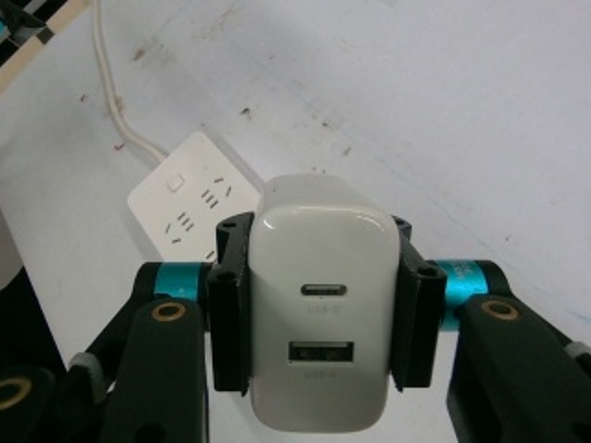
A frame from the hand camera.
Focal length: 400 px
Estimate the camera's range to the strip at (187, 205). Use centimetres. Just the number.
29.9
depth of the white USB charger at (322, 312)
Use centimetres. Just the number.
8.5
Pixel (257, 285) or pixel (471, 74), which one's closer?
pixel (257, 285)
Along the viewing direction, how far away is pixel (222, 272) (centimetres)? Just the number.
7.8
